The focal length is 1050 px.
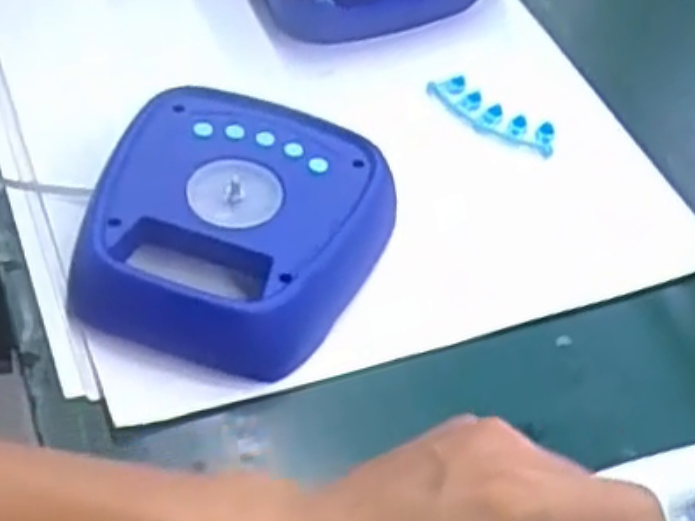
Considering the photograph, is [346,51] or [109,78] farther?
[109,78]

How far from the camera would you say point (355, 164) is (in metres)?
0.600

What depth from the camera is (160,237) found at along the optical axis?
0.567 m

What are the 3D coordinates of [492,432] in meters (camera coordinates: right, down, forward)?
(0.053, 0.063, 0.384)

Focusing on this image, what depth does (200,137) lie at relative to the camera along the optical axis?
60.7 cm

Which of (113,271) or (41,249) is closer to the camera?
(113,271)

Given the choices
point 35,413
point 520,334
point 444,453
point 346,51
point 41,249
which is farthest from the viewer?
point 346,51

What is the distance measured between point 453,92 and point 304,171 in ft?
0.544

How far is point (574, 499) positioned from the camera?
353mm

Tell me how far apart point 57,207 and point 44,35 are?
590 millimetres

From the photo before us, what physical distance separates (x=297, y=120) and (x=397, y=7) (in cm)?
18.9

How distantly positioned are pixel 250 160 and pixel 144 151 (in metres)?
0.060

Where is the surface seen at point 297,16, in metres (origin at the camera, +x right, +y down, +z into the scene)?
(-0.036, -0.176, 0.766)

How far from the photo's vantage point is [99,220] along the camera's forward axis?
21.27 inches

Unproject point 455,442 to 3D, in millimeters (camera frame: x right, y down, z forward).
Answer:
(40, 67, 386)

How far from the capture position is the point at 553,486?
1.166ft

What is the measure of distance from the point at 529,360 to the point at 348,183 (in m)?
0.141

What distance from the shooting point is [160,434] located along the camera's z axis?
520 mm

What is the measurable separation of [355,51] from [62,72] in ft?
1.845

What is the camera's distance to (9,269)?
0.580 metres

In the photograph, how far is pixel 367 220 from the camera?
0.596 metres

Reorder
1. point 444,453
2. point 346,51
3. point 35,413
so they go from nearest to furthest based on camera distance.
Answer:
point 444,453 < point 35,413 < point 346,51

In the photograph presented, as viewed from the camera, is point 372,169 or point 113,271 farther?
point 372,169
